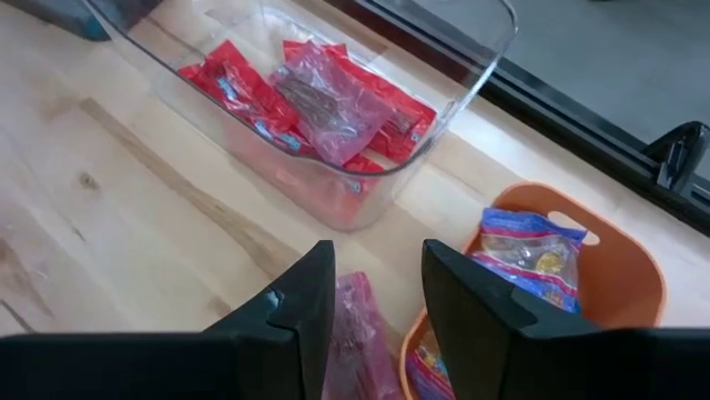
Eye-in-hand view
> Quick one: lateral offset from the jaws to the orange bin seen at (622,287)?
right by 15.5 cm
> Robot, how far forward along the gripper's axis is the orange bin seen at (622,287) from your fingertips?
9.2 cm
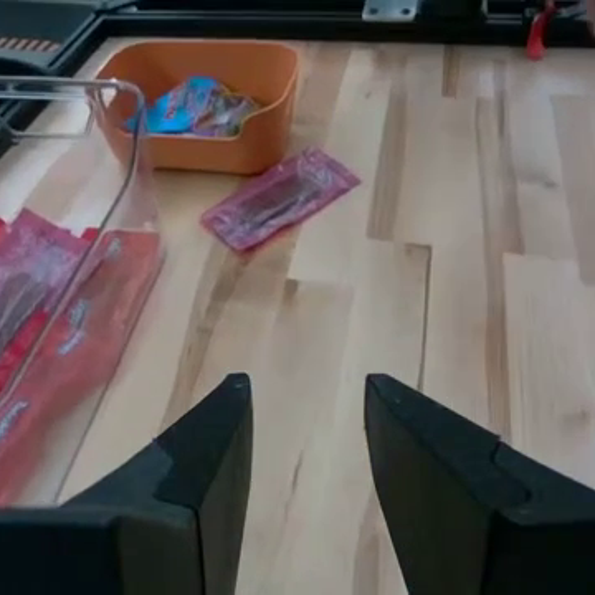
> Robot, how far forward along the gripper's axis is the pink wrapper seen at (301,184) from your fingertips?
30.2 cm
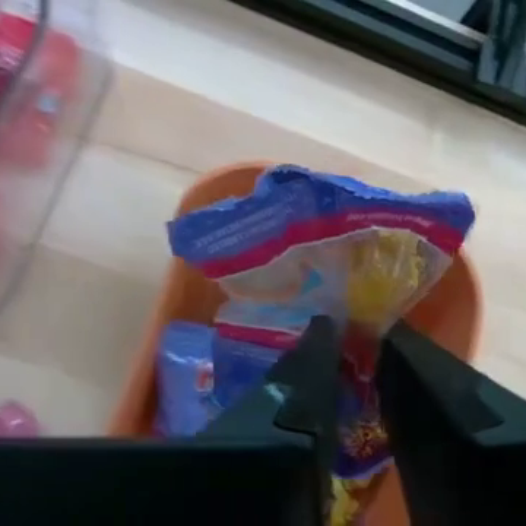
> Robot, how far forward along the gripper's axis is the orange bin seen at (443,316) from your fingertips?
6.0 cm
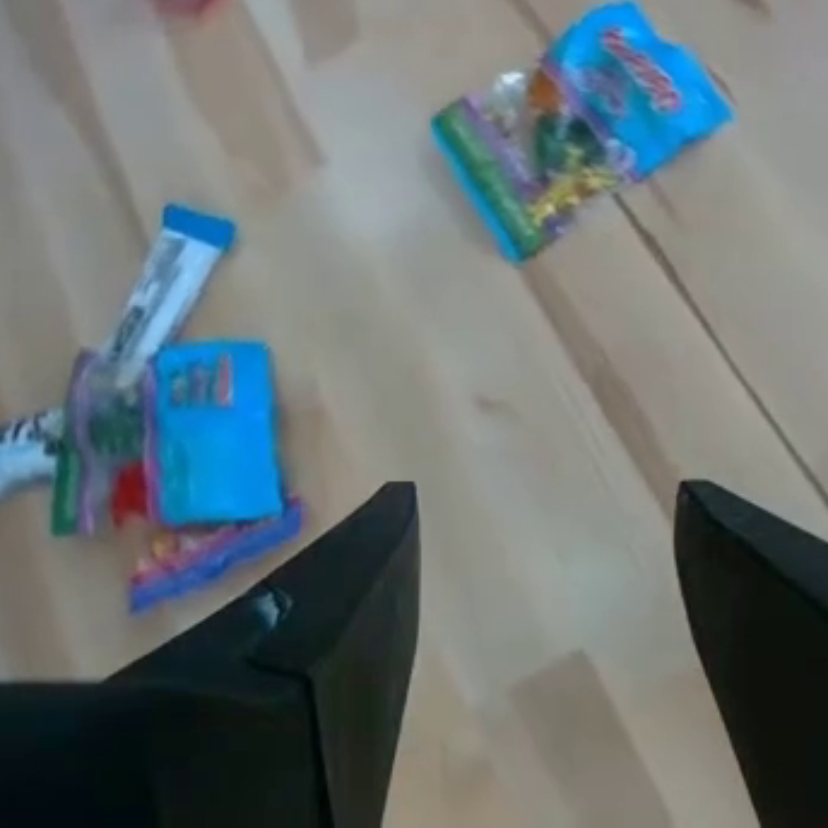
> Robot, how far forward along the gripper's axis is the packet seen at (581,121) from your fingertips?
21.0 cm
